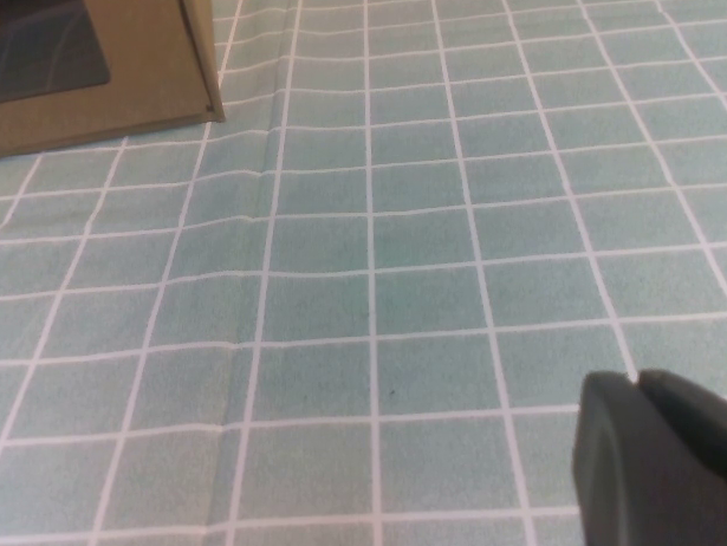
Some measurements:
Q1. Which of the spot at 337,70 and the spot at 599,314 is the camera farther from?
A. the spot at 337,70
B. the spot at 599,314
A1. A

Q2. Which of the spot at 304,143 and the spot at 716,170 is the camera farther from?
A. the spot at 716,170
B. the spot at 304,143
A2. B

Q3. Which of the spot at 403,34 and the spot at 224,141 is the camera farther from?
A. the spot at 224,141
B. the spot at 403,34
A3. B

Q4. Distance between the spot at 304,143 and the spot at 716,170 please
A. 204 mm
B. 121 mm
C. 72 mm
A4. A

